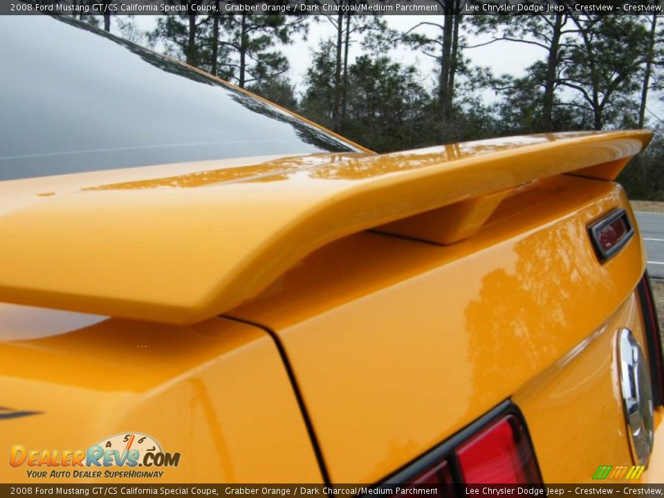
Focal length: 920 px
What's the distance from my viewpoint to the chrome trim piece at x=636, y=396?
Roughly 96.7 cm
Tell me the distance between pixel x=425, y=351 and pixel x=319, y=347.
Roughly 9.6 cm
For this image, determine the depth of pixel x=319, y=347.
Roughly 67.7 cm
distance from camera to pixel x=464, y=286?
Roughly 78.1 cm
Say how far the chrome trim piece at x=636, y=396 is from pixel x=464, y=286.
Roughly 30.4 cm
